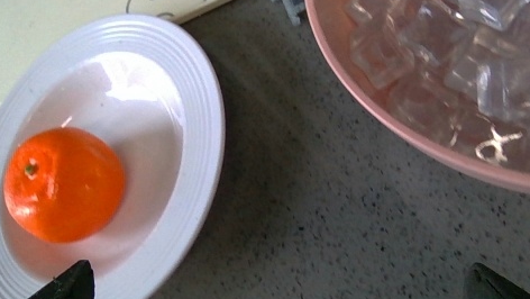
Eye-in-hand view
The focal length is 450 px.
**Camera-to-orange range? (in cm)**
25.6 cm

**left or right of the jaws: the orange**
left

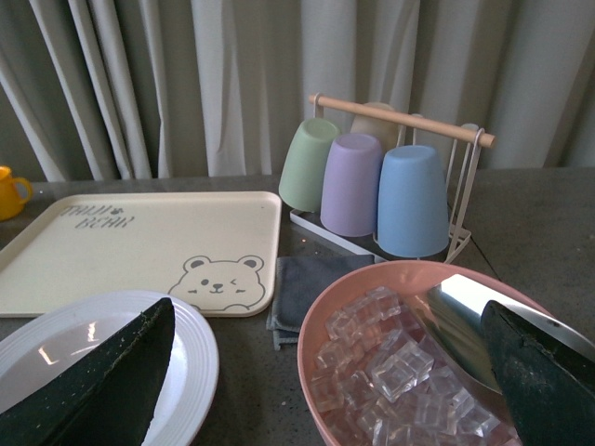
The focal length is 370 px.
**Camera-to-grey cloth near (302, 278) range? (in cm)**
43.2 cm

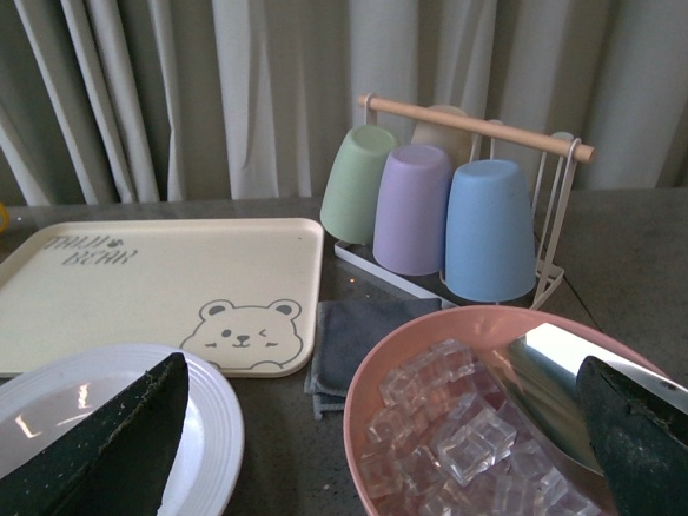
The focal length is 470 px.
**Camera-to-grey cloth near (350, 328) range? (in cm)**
43.3 cm

